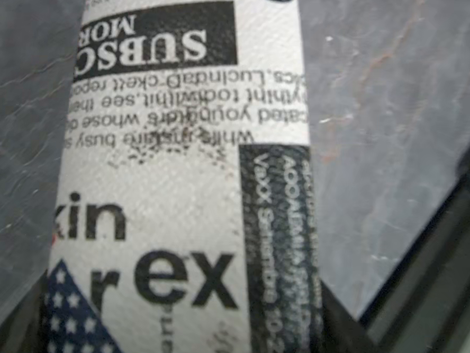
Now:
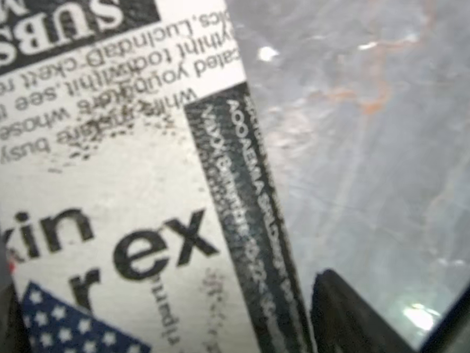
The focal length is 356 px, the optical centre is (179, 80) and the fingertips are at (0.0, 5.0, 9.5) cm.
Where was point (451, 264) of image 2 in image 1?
[379, 259]
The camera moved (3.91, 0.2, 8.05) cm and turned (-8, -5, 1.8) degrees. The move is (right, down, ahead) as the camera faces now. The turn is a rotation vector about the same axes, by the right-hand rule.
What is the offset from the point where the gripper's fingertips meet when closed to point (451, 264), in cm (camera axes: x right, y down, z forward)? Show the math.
In image 1: (379, 259)
Lens distortion: small
Corrected for the turn = (379, 259) rotated by (8, 5, -1.8) degrees = (414, 201)
Shift in y = 201 − 264 = -63 px
Pixels from centre = 201 − 80 = 121 px
Depth = (focal length × move down − pixels from centre × move ahead) ÷ shift = (356 × 0.2 − 121 × 8.05) ÷ (-63) = (71.2 − 974.05) ÷ (-63) = -902.85 ÷ (-63) = 14.3 cm
Right of the camera ≈ 11.0 cm
Down from the camera ≈ 6.9 cm
From the fingertips = (right, down, depth) − fingertips = (11.0, 6.9, 14.3) − (0.0, 5.0, 9.5) = (11.0, 1.9, 4.8) cm
If I closed now, would that point be between the fingertips? no
